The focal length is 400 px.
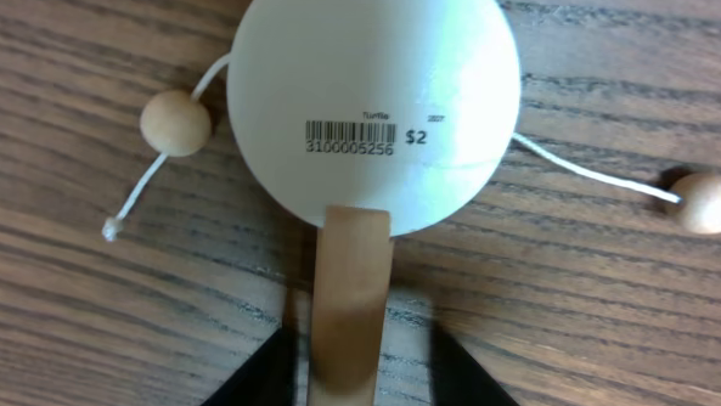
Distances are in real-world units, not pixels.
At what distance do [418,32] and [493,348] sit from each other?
7.4 cm

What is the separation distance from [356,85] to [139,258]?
0.065m

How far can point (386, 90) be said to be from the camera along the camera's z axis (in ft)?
0.218

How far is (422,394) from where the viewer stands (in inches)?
3.97

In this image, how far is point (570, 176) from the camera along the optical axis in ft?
0.265

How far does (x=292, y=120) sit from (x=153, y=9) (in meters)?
0.035

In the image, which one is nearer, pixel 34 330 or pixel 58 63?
pixel 58 63

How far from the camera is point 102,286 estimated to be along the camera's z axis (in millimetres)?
94

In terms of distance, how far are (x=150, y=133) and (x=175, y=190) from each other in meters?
0.015

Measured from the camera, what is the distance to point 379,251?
74mm

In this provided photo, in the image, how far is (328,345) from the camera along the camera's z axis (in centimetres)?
7.8

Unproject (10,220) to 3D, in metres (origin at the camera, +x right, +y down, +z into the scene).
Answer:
(-0.079, 0.004, 0.089)

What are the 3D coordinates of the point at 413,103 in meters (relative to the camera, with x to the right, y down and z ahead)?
(0.009, -0.017, 0.067)

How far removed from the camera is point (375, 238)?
0.239 ft

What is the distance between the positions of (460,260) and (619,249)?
0.115 ft

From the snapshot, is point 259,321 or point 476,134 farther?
point 259,321

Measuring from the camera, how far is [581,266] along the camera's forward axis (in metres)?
0.087

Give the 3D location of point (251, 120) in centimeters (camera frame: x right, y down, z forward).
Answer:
(-1.9, -1.4, 6.9)

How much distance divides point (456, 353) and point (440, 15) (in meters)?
0.062

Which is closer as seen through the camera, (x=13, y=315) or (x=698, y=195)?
(x=698, y=195)

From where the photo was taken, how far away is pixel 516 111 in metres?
0.068
